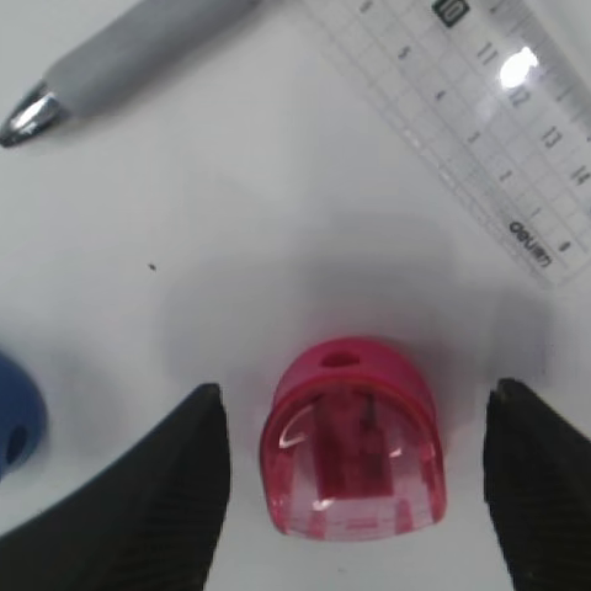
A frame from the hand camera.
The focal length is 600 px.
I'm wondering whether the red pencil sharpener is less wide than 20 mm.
No
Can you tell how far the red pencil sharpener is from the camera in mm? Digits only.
120
